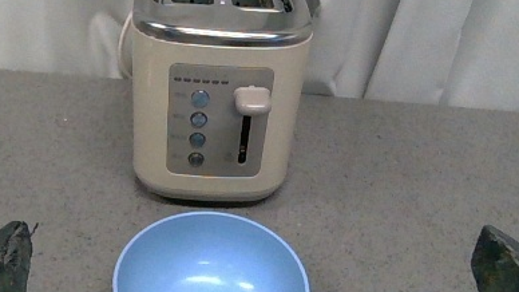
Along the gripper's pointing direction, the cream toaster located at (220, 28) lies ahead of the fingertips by 32.8 cm.
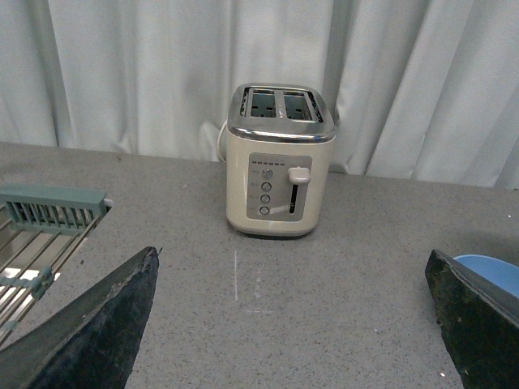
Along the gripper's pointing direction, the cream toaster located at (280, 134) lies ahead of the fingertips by 32.4 cm.
